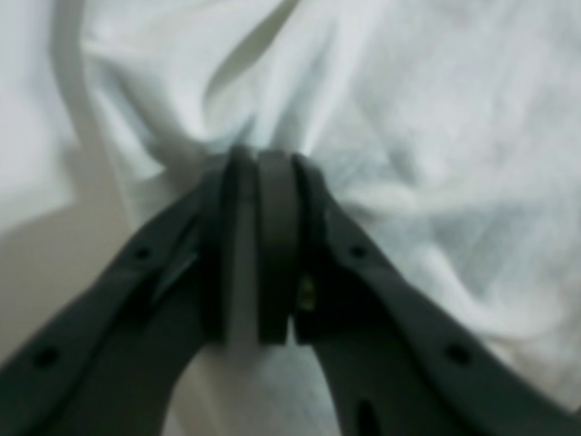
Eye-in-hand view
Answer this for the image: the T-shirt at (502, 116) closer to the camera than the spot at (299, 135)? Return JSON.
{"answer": false}
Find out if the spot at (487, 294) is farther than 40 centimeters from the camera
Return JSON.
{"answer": false}
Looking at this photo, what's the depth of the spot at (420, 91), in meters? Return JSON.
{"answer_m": 0.142}
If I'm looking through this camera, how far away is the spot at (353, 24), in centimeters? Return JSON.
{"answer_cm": 13.0}
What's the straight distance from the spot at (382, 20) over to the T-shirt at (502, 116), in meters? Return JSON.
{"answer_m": 0.055}
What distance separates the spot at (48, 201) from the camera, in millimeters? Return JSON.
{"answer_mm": 100}
